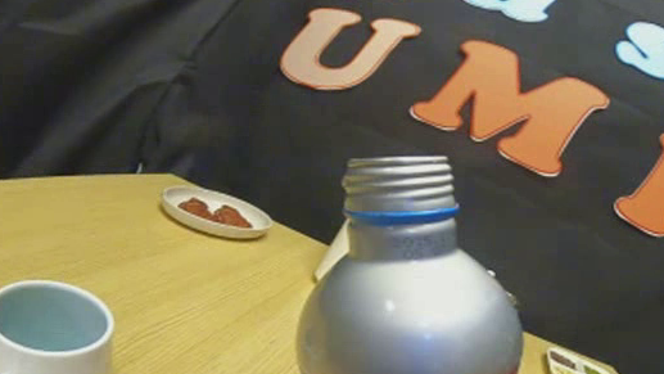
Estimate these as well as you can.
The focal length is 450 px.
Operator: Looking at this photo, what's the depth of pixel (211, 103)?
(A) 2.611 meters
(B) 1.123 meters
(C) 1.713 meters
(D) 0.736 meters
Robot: (B) 1.123 meters
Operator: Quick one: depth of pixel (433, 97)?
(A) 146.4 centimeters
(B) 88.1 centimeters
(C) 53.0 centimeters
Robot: (B) 88.1 centimeters
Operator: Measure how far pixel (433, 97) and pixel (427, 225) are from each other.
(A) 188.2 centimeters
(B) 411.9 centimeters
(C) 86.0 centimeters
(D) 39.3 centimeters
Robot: (C) 86.0 centimeters
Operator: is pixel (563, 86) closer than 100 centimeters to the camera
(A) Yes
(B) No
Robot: (A) Yes
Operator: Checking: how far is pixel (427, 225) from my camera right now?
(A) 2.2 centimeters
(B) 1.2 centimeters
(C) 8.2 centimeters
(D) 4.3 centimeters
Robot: (C) 8.2 centimeters
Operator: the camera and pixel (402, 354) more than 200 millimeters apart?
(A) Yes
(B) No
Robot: (B) No
